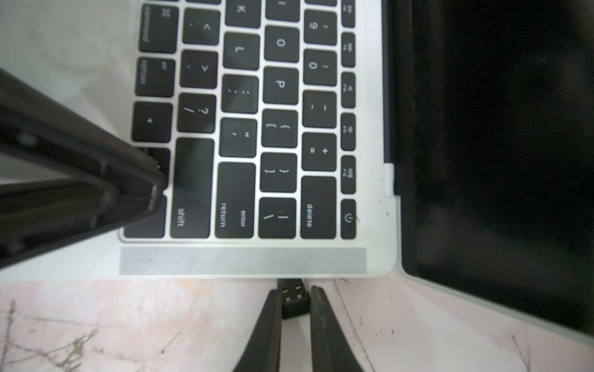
Reading the picture like a line of English text, which of the laptop or the black keys at column 236, row 193 would you reach last?
1. the laptop
2. the black keys
1.
Suppose a detector swapped the horizontal pixel positions of the laptop and the dotted speaker strip, with x growing rightward. Would the x-value it gives the laptop be too large or too small?
1. too large
2. too small
2.
If a horizontal line sweeps up the photo from its bottom edge, which would it touch first, the black keys at column 236, row 193 or the receiver?
1. the receiver
2. the black keys
1.
For a loop over y counting up from 0 in top-left-origin pixel coordinates, which is reached first, the receiver or the black keys at column 236, row 193?
1. the black keys
2. the receiver
1.
